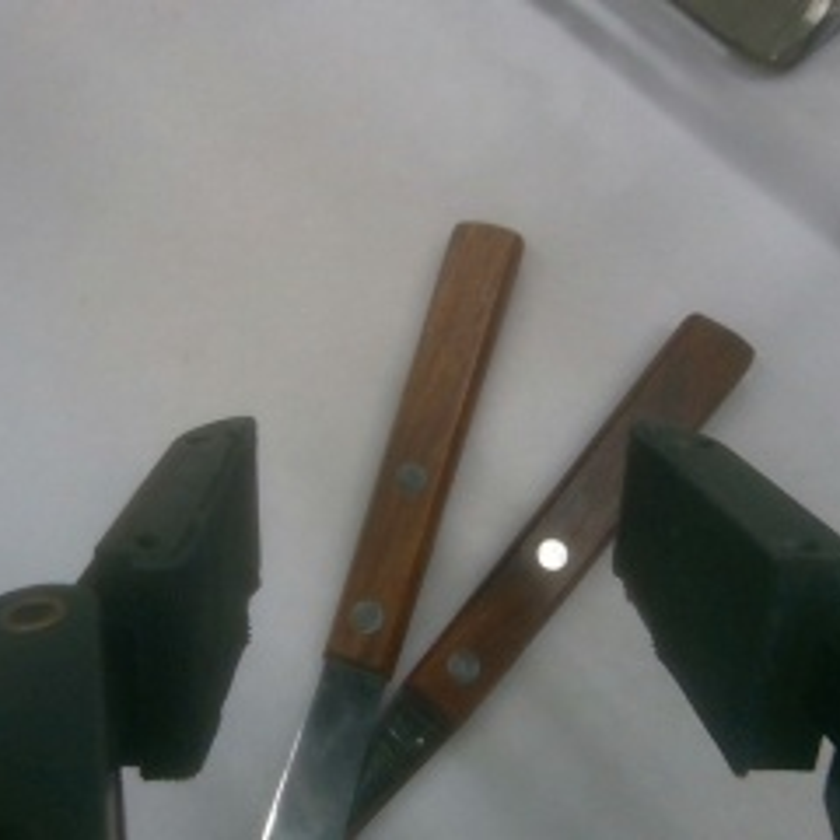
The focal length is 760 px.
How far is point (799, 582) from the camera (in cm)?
6.7
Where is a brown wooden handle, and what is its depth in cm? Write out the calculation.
Location: (477, 274)
Endpoints: (357, 666), (492, 225)
Size in the image = sqrt((492 - 357)^2 + (666 - 225)^2) = 461 px
Real size ≈ 9.6 cm
Distance from the camera = focal length * real size / size in the image = 760 * 9.6 / 461 = 15.8 cm
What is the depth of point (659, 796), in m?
0.14
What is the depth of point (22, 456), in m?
0.17
